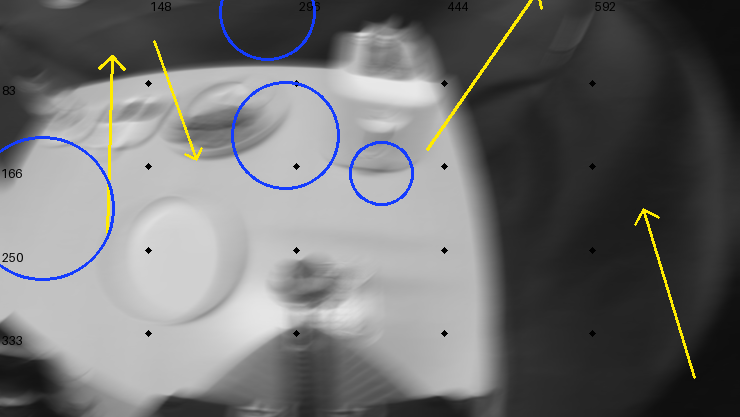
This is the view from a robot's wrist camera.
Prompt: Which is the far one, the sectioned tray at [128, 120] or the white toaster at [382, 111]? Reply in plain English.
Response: My answer is the sectioned tray.

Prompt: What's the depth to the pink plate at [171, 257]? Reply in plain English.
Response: About 32.8 centimetres.

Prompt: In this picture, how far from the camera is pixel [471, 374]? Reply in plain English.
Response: About 32.4 centimetres from the camera.

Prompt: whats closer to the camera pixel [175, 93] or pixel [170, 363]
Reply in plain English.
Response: Pixel [170, 363].

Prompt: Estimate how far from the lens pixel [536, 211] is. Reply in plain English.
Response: 82.7 centimetres, roughly.

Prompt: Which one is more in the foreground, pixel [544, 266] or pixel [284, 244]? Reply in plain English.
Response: Pixel [284, 244] is closest.

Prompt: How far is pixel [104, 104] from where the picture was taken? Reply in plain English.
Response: Depth: 42.9 centimetres.

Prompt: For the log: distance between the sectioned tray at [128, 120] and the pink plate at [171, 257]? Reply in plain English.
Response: roughly 37.4 centimetres

